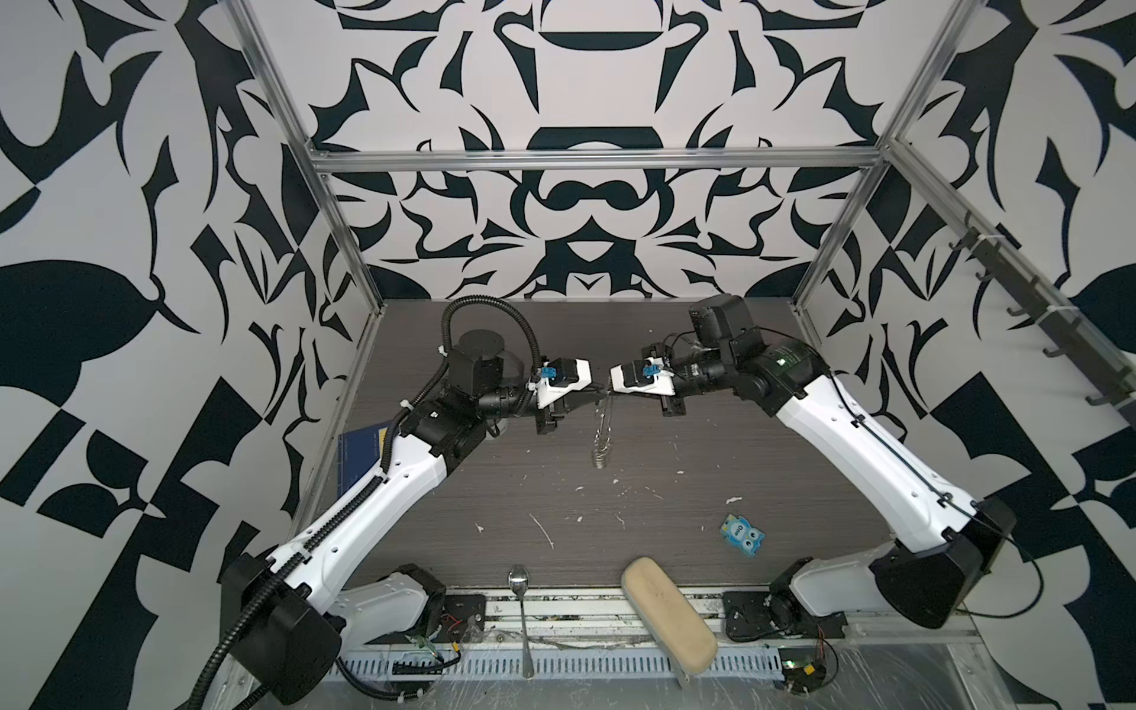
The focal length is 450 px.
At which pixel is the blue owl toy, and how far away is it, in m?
(738, 530), 0.834 m
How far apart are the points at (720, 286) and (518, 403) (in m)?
0.848
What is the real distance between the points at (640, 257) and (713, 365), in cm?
64.0
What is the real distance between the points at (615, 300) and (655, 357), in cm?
67.4
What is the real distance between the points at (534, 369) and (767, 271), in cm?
84.4
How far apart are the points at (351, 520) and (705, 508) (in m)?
0.662
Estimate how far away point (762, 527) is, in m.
0.840
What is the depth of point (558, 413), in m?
0.600
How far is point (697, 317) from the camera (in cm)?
56.7
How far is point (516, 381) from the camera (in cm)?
61.2
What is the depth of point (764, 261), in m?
1.197
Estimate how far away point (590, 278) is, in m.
1.219
